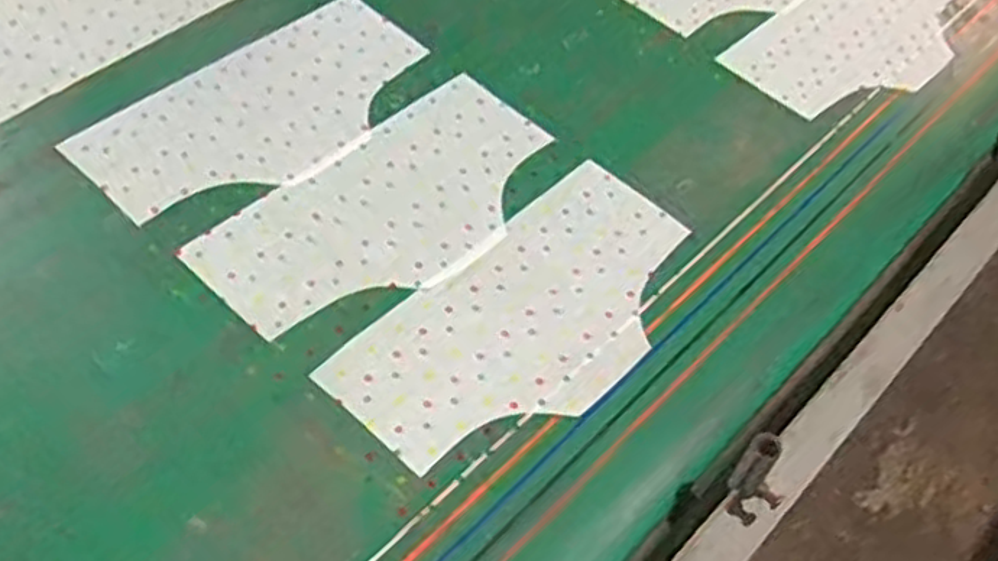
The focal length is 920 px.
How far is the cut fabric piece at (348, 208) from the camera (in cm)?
78.3
